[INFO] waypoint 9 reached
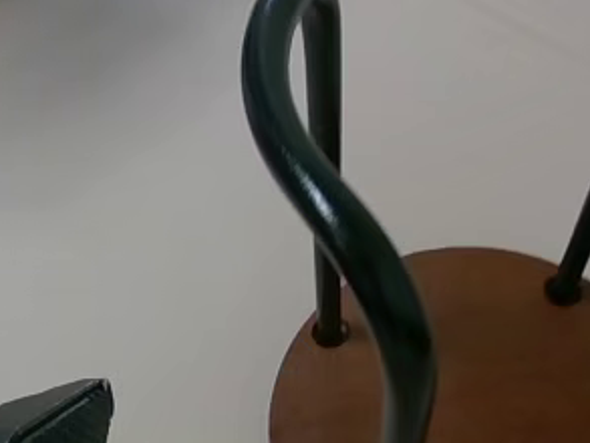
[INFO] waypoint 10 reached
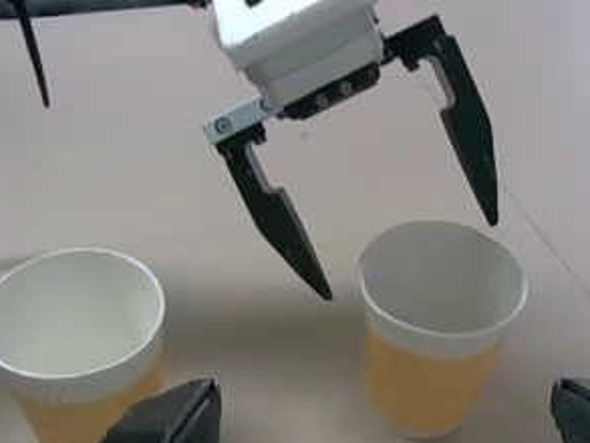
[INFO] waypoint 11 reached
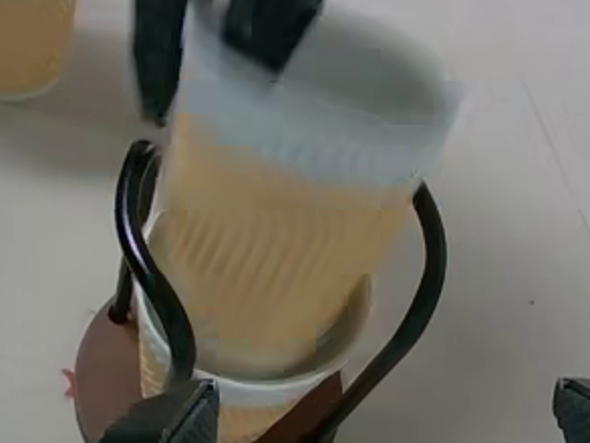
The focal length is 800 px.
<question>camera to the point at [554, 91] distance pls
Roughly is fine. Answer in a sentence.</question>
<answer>From where the picture was taken, the point at [554, 91] is about 472 millimetres away.</answer>
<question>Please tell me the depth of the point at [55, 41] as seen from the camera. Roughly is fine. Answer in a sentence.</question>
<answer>The depth of the point at [55, 41] is 346 millimetres.</answer>
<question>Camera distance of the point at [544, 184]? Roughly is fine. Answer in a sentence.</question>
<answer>The camera's distance to the point at [544, 184] comes out to 429 millimetres.</answer>
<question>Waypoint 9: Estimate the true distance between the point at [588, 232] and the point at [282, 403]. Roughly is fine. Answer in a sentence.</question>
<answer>The point at [588, 232] and the point at [282, 403] are 88 millimetres apart.</answer>
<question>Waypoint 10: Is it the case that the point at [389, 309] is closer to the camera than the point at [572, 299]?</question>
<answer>yes</answer>
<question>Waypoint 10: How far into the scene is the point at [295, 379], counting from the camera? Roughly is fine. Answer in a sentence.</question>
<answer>Looking through the camera, the point at [295, 379] is about 401 millimetres away.</answer>
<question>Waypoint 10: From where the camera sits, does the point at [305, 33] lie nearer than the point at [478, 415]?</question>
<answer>yes</answer>
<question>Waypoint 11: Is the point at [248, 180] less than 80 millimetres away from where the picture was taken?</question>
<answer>no</answer>
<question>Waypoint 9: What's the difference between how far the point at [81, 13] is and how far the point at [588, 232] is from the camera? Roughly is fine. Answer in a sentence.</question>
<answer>The front-to-back separation from the point at [588, 232] back to the point at [81, 13] is 117 millimetres.</answer>
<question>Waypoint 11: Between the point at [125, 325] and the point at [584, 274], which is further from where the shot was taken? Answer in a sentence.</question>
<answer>Depth comparison of the point at [584, 274] and the point at [125, 325]: the farther is the point at [584, 274].</answer>
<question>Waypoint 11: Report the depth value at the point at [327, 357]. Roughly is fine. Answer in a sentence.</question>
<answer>The distance between the lens and the point at [327, 357] is 228 millimetres.</answer>
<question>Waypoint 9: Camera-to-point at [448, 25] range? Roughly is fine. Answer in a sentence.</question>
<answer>The point at [448, 25] sits 295 millimetres from the camera.</answer>
